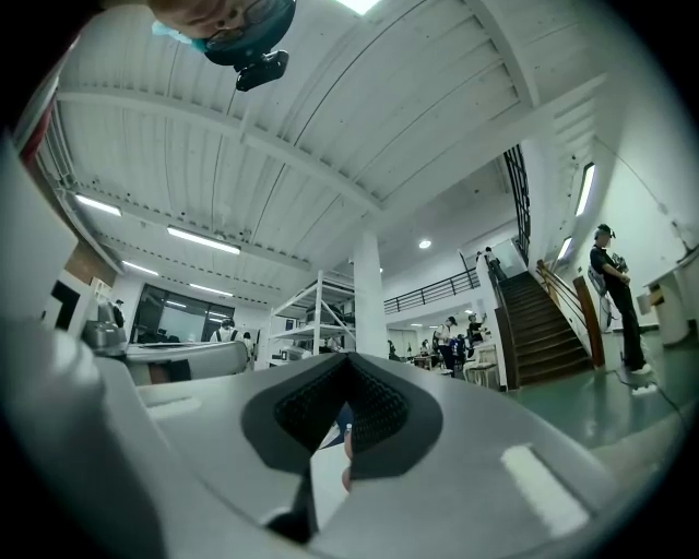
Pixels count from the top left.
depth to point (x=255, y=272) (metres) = 3.90
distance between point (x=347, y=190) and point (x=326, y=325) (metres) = 1.50
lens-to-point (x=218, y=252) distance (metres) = 3.06
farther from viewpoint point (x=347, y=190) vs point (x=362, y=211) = point (x=362, y=211)
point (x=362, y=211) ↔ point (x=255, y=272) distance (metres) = 3.20
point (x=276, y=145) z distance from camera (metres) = 1.23
